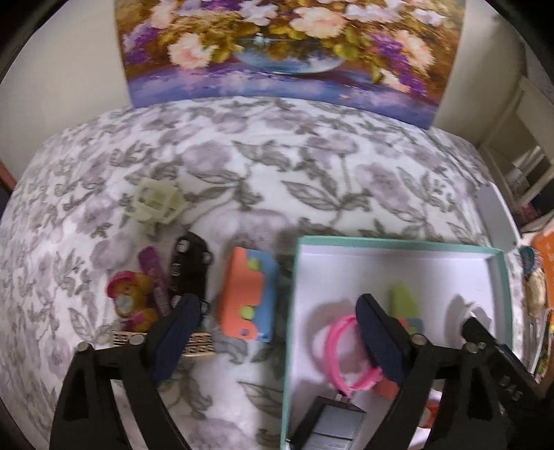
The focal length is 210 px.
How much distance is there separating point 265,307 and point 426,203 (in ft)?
0.752

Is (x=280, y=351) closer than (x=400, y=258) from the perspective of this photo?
Yes

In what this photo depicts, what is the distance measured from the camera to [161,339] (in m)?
0.070

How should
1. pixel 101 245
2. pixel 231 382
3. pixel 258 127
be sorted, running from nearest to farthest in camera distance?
pixel 231 382 → pixel 101 245 → pixel 258 127

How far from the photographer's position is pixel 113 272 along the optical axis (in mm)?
170

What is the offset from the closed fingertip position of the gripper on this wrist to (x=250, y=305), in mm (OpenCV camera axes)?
(-18, 14, 18)

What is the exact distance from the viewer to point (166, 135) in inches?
9.98

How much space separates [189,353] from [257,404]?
0.227 ft

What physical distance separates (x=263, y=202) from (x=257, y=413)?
192 mm

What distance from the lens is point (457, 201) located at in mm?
223

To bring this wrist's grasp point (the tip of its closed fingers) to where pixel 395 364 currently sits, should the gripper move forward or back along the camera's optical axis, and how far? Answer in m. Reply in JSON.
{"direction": "back", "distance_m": 0.065}

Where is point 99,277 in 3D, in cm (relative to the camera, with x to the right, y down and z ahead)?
(-18.9, 4.2, 16.6)

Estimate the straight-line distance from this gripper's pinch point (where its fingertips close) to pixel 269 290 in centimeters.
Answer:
2.5

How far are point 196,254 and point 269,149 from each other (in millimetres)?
151

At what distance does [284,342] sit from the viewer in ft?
0.507

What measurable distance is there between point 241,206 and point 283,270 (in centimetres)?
7.5

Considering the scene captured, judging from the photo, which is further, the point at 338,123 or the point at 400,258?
the point at 338,123

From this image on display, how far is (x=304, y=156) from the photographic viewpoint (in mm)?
235

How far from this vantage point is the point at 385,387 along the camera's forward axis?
0.392 feet

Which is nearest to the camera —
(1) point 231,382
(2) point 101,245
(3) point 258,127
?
(1) point 231,382

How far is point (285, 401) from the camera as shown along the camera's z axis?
11.1 cm

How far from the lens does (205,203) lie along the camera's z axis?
0.204 metres

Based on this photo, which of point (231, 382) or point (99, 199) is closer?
point (231, 382)

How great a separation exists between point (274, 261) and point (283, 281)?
0.072 feet

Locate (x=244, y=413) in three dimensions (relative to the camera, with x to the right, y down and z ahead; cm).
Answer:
(-2.6, 14.1, 12.7)

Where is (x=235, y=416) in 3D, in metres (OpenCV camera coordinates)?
(-0.033, 0.145, 0.125)

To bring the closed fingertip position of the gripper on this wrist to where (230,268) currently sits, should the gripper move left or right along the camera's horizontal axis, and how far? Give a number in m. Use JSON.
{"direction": "left", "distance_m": 0.036}
